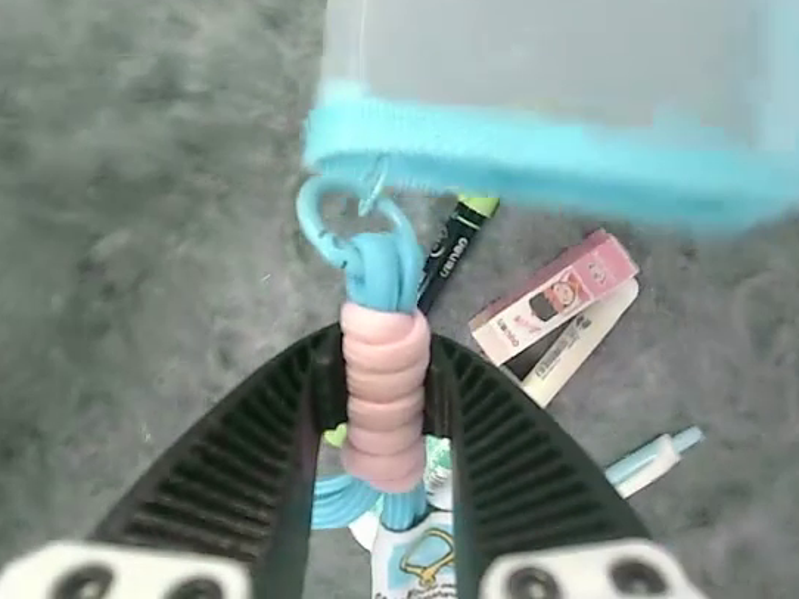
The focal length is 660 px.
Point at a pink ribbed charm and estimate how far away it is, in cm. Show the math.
Position in the image: (385, 347)
Endpoints: (350, 397), (423, 397)
Size in pixels = 423 - 350 = 73 px
True size: about 1.4 cm
Distance = focal length * true size / size in pixels = 660 * 1.4 / 73 = 12.7 cm
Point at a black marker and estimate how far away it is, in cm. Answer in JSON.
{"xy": [470, 214], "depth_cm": 23.6}
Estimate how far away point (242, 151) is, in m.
0.233
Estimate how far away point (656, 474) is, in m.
0.250
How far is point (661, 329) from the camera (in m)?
0.249
